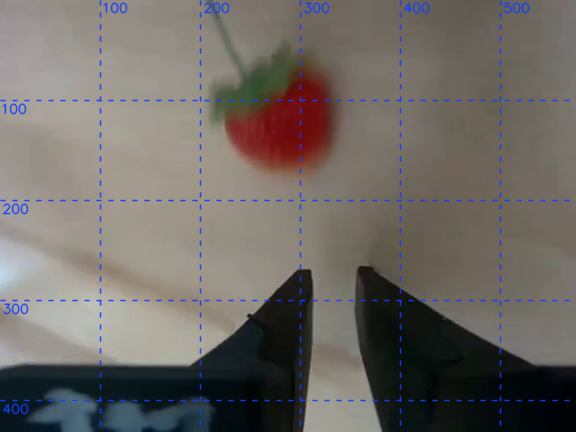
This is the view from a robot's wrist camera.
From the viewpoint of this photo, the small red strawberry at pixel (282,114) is 95 millimetres away.
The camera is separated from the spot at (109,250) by 157 millimetres.
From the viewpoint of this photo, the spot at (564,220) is 87 millimetres away.
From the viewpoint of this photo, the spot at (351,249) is 112 millimetres away.
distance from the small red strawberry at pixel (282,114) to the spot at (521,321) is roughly 80 millimetres
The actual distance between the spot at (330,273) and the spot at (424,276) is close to 27 millimetres.
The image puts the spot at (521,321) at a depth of 97 millimetres.
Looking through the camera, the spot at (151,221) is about 143 millimetres away.
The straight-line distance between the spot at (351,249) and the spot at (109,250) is 101 millimetres.
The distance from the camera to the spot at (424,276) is 105 millimetres.
